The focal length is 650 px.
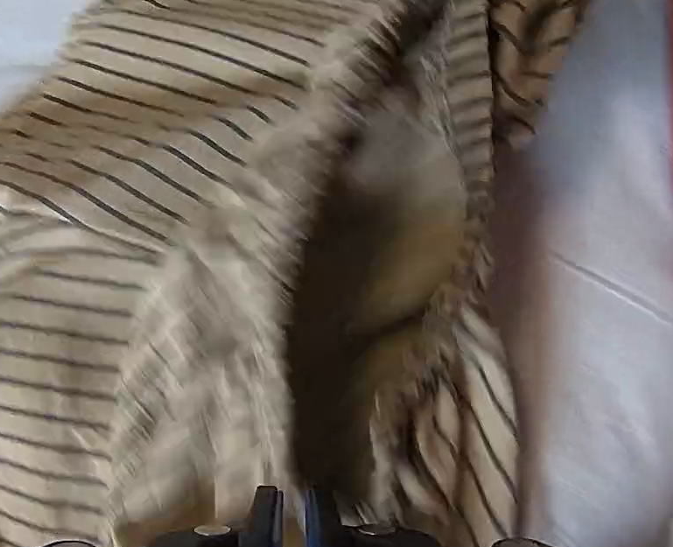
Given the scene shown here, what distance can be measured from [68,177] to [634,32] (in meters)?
0.269

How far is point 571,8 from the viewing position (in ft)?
0.615

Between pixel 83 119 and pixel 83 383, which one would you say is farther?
pixel 83 119

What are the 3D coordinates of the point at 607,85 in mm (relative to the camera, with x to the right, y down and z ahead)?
(124, -89, 272)

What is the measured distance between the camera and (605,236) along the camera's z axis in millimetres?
243

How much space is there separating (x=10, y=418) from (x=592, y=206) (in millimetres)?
238

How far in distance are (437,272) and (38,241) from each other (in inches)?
5.93

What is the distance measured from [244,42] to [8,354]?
0.167 meters

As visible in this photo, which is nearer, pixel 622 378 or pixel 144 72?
pixel 622 378

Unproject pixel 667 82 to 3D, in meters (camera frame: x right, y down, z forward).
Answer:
(0.156, -0.094, 0.271)

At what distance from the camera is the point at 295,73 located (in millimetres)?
270

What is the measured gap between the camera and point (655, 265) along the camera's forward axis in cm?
23.7

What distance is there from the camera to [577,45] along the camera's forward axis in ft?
0.928

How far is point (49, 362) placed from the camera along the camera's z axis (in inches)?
8.52

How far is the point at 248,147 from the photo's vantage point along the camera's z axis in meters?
0.249

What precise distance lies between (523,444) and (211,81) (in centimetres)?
19.9

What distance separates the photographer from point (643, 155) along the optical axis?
0.257 meters

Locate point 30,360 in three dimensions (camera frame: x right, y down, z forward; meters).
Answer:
(-0.111, 0.030, 0.216)

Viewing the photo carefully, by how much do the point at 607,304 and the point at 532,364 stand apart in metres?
0.040

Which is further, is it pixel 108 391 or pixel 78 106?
pixel 78 106

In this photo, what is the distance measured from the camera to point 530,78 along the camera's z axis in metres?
0.191
